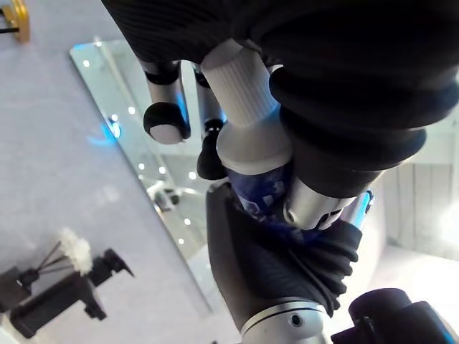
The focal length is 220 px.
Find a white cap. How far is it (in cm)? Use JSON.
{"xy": [237, 74], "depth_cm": 8.2}
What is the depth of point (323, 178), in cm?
8.0
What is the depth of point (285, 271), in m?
0.142
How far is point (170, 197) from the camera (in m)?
0.588
